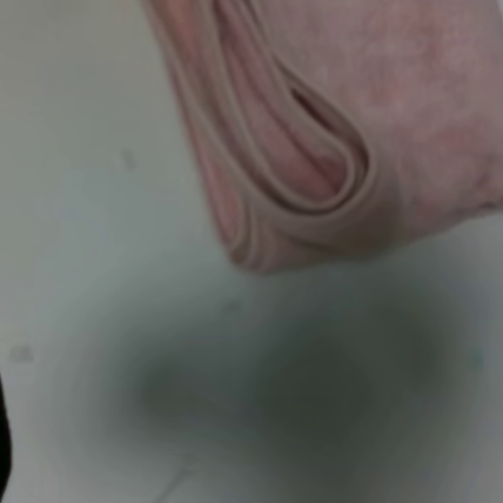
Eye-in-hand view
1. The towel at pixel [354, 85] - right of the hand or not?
yes
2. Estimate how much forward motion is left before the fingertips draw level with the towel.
The towel: 21.8 centimeters.
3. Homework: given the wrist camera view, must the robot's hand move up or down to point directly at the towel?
Up, in the image.
